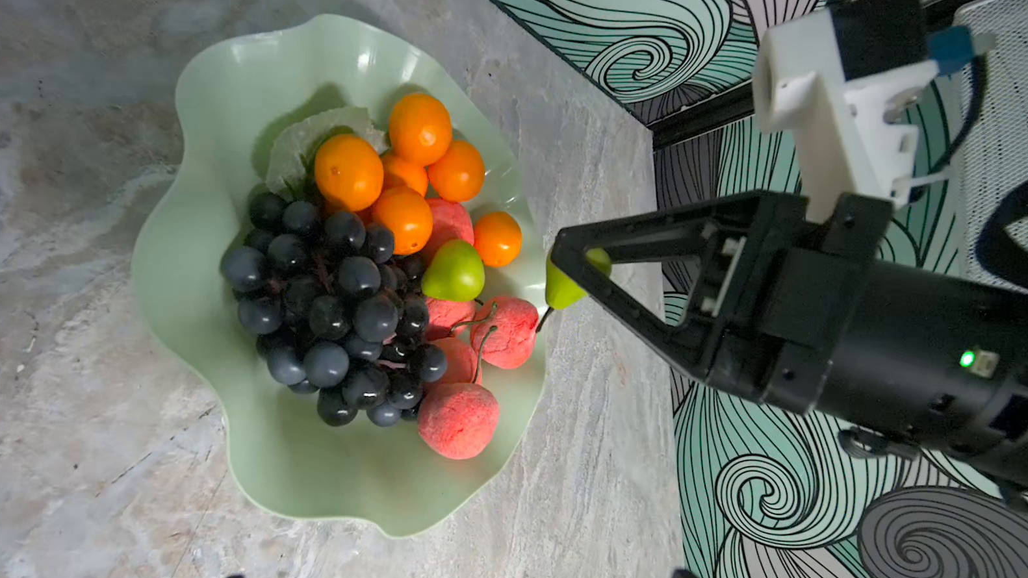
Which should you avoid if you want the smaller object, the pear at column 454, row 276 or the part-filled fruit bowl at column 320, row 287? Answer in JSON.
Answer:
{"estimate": "the part-filled fruit bowl"}
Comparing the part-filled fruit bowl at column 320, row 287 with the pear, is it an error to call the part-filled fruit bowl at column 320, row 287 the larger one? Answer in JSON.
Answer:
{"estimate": "no"}
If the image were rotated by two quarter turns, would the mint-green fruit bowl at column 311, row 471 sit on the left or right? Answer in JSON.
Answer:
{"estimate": "right"}
